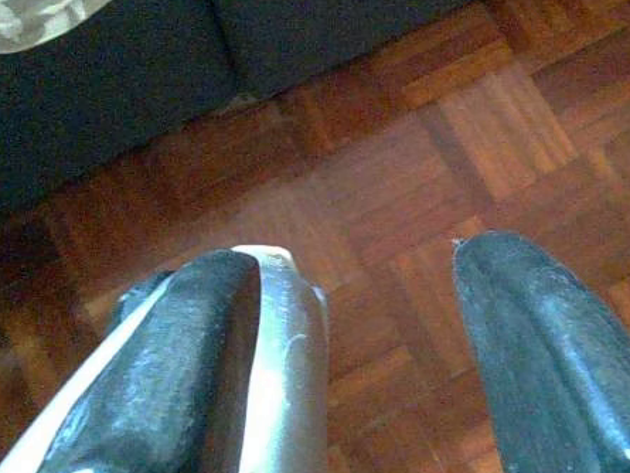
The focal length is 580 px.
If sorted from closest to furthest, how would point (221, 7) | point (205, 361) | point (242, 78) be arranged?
1. point (205, 361)
2. point (221, 7)
3. point (242, 78)

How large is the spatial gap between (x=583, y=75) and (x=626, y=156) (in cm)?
11.1

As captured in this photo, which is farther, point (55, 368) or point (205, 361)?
point (55, 368)

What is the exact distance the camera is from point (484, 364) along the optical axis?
89 mm

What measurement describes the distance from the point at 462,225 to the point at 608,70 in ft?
0.89

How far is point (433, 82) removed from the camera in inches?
26.62

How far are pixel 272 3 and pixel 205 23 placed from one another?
0.06 m

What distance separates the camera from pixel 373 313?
631 millimetres

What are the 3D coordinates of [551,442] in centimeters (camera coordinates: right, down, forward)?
(2.6, 2.3, 6.3)

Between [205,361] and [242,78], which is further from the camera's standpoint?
[242,78]

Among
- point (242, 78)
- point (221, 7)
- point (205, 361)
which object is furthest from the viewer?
point (242, 78)

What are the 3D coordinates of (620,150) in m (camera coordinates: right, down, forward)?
(0.368, -0.103, 0.665)

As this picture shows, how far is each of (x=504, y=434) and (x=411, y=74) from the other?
0.64m

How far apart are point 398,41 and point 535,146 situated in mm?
208

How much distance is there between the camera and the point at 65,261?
2.136 ft

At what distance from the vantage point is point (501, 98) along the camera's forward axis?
674mm

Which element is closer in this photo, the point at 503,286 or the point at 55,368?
the point at 503,286

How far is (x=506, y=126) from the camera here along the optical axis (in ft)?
2.20

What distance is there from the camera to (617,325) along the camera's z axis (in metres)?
0.06

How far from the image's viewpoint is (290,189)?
2.150 ft

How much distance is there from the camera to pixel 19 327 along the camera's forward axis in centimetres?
64.2

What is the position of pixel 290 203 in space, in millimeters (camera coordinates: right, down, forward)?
(-27, -38, 653)
